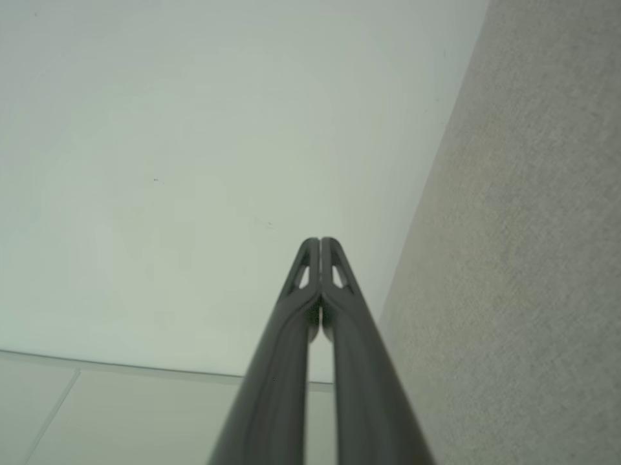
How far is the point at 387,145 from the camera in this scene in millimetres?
582

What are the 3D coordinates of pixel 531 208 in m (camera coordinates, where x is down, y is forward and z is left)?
(-0.015, 0.193, -0.138)

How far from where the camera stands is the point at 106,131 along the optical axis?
56.8 cm

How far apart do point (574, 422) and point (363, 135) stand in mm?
505

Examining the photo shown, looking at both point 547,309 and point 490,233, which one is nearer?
point 547,309

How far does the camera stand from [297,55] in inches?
20.09

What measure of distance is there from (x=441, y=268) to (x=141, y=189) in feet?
1.85

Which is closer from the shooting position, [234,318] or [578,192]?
[578,192]

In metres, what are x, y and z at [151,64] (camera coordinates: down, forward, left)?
(-0.274, 0.517, 0.260)

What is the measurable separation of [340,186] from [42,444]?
85.0 cm

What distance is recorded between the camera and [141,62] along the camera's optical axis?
514 mm

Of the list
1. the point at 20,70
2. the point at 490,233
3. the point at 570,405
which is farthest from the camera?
the point at 20,70

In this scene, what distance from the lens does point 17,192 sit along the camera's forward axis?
2.093ft

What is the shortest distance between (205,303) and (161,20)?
22.84 inches

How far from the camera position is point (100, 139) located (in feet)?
1.89

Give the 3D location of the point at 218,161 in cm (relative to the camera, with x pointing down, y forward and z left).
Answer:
(-13.3, 60.0, 17.1)

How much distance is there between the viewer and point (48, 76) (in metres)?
0.53

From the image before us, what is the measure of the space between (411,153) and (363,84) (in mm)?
153

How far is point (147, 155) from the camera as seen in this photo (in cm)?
59.1

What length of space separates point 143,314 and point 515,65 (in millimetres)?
876

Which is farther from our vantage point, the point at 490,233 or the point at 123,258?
the point at 123,258

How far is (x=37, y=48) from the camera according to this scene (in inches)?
19.88

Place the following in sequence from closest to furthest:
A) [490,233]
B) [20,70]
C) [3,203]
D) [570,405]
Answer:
[570,405] → [490,233] → [20,70] → [3,203]
